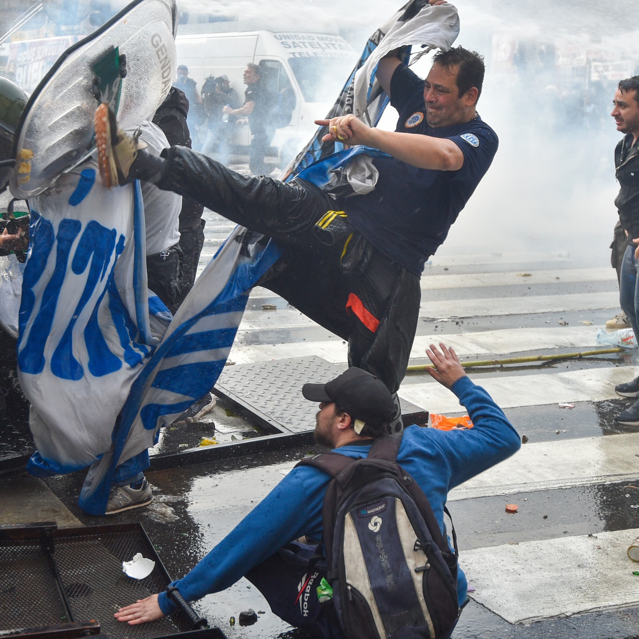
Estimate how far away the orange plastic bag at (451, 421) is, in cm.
478.9
